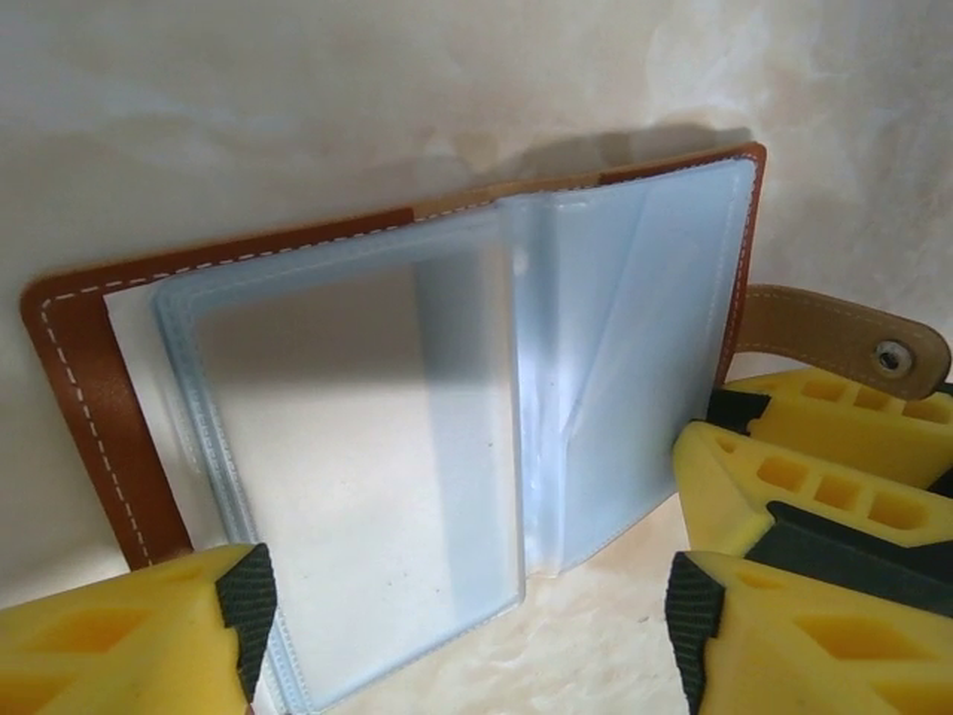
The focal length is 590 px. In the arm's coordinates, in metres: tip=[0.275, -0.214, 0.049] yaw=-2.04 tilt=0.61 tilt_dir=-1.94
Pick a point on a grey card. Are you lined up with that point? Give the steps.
Grey card: at (374, 478)
Going straight down, the gripper lands at: (375, 476)
Error right in the image ≈ 0.000 m
Error up in the image ≈ -0.001 m
Image right, in the arm's axes = (cos(yaw), sin(yaw)) = (cos(-2.04), sin(-2.04)) = (-0.452, -0.892)
Image up, in the arm's axes = (-sin(yaw), cos(yaw)) = (0.892, -0.452)
Move = error right × image right + error up × image up = 0.000 × (-0.452, -0.892) + (-0.001) × (0.892, -0.452) = (-0.001, 0.000) m
Goal = tip + move = (0.275, -0.214) + (-0.001, 0.000) = (0.274, -0.214) m
Distance to move = √((-0.001)² + 0.000²) = 0.001 m
Lined up (within 0.02 m)? 0.001 < 0.02, so yes
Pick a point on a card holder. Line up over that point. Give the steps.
Card holder: at (90, 401)
Going straight down, the gripper lands at: (375, 476)
Error right in the image ≈ -0.044 m
Error up in the image ≈ 0.028 m
Image right, in the arm's axes = (cos(yaw), sin(yaw)) = (cos(-2.04), sin(-2.04)) = (-0.452, -0.892)
Image up, in the arm's axes = (-sin(yaw), cos(yaw)) = (0.892, -0.452)
Move = error right × image right + error up × image up = -0.044 × (-0.452, -0.892) + 0.028 × (0.892, -0.452) = (0.045, 0.027) m
Goal = tip + move = (0.275, -0.214) + (0.045, 0.027) = (0.320, -0.187) m
Distance to move = √(0.045² + 0.027²) = 0.052 m
Lined up to begin with (within 0.02 m)? 0.052 ≥ 0.02, so no
